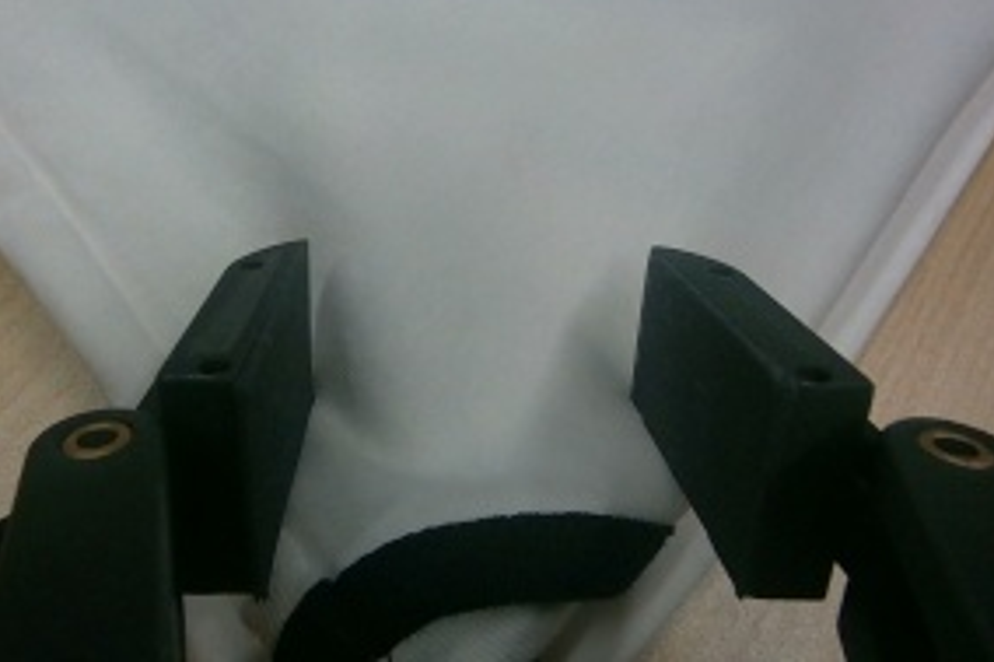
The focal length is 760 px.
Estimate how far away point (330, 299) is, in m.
0.100
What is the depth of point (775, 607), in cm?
8.9
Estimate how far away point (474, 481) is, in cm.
8.9
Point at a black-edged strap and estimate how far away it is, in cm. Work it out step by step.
Pixel: (540, 558)
Edges: (283, 625), (655, 526)
Apparent size = sqrt((655 - 283)**2 + (625 - 526)**2) = 385 px
Physical size ~ 4.2 cm
Distance = focal length * physical size / apparent size = 760 * 4.2 / 385 = 8.3 cm
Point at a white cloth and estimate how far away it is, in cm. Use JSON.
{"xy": [498, 54], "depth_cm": 13.0}
